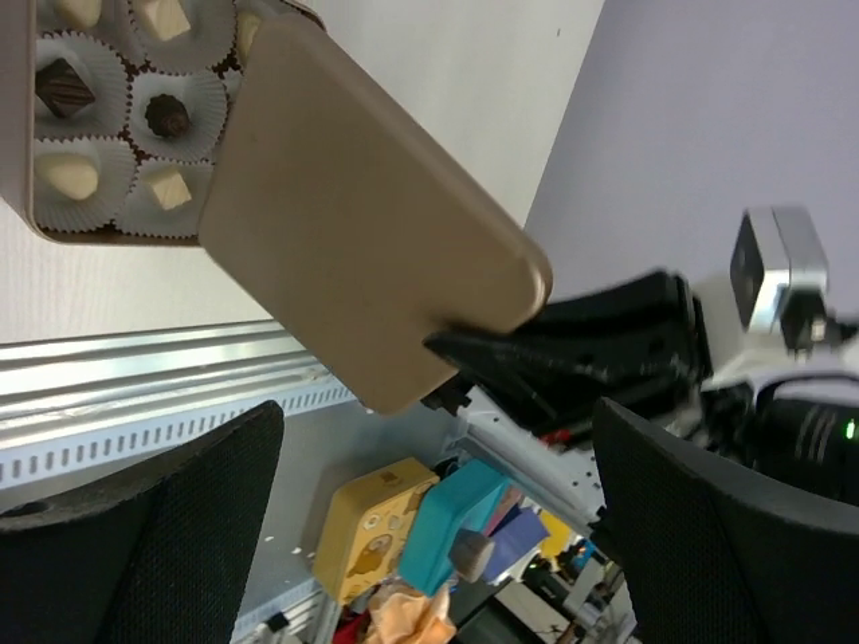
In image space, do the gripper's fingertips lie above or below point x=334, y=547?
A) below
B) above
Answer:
B) above
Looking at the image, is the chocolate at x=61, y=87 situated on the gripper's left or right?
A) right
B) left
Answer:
B) left
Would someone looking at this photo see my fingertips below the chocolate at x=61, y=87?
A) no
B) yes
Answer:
B) yes
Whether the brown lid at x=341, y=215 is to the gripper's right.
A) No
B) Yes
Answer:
A) No
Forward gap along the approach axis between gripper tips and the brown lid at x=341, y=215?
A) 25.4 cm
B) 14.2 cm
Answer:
B) 14.2 cm
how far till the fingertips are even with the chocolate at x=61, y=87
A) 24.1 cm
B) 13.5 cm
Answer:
A) 24.1 cm
